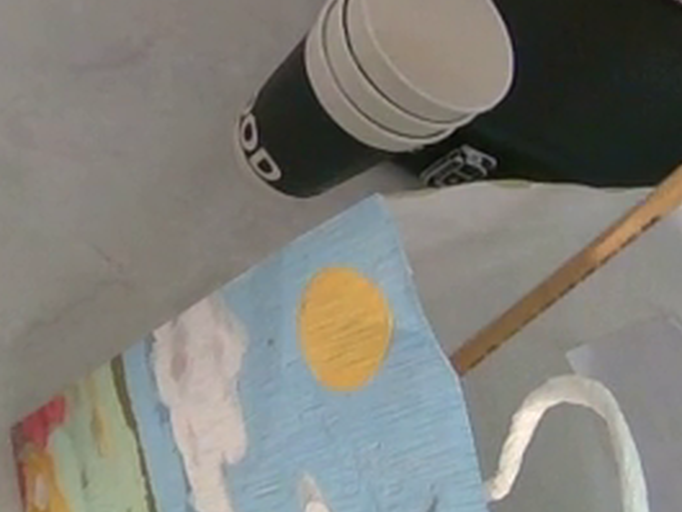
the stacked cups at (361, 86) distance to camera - 46.2 cm
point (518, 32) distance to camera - 63.9 cm
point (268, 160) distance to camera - 54.1 cm
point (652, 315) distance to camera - 31.8 cm
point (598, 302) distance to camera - 32.9 cm
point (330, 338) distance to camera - 25.8 cm
